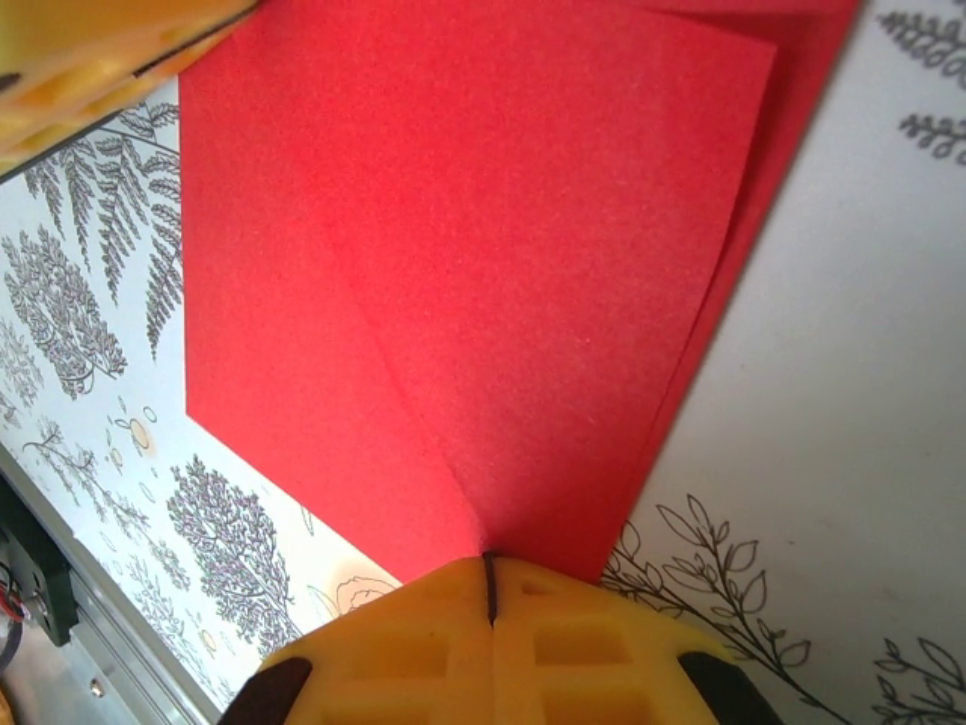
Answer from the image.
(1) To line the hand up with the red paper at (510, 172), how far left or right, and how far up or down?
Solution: 0.2 cm to the right and 6.3 cm up.
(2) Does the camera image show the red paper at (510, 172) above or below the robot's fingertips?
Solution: Above.
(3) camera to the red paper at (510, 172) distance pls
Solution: Approximately 6.7 cm.
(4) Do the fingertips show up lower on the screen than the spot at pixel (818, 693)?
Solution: No.
